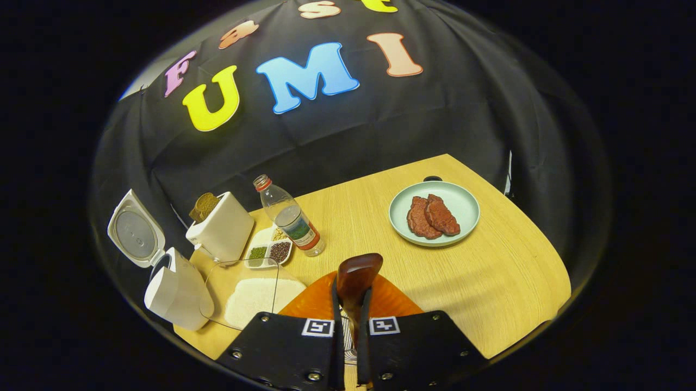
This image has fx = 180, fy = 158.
The distance between the lens and the plastic bottle at x=288, y=216 is 30.7 centimetres.
Between the white toaster at x=222, y=228 and the pale green plate at x=463, y=203, the one lying at greater depth is the white toaster.
From where the picture was taken, the point at x=396, y=323 is about 6.2 centimetres away.
Of the point at x=221, y=226 and the dark wooden spoon at x=356, y=271, the more remote from the camera is the point at x=221, y=226.
For the point at x=297, y=126 versus the point at x=482, y=254, the deeper object is the point at x=297, y=126.
